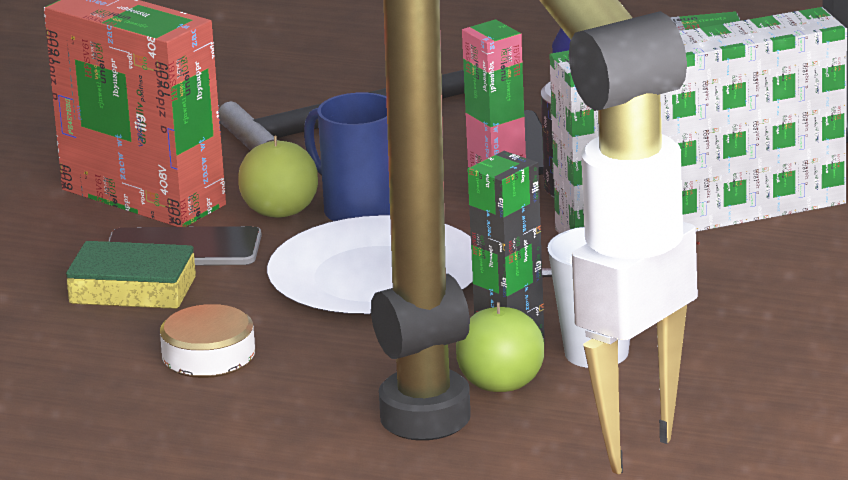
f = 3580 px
- camera distance the mug located at (351,154) minus point (423,29) (feet): 1.7
- sensor-to-box located at (506,235) distance (feet): 10.4
- the can located at (207,341) observed depth (feet): 10.6
- farther item, point (588,78) vs point (381,18): point (381,18)
- distance from the mug located at (351,154) to the phone located at (202,241) (feet): 0.5
- depth reading for the phone located at (202,241) (feet): 11.4
- camera range to point (97,356) (feet): 10.8
